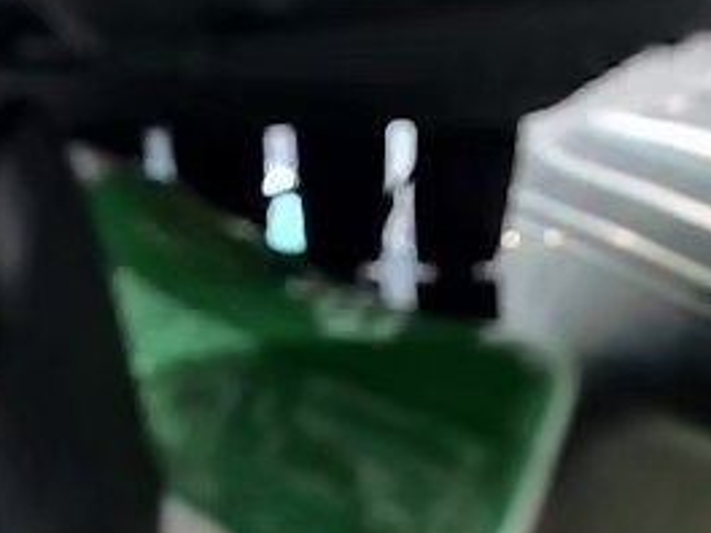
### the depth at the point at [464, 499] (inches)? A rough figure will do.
about 3 inches

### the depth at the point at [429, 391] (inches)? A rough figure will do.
about 4 inches

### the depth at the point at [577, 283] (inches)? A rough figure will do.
about 7 inches

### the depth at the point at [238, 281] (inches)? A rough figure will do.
about 4 inches

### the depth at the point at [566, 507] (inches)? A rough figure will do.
about 5 inches

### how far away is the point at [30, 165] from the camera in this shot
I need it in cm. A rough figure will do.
about 6 centimeters

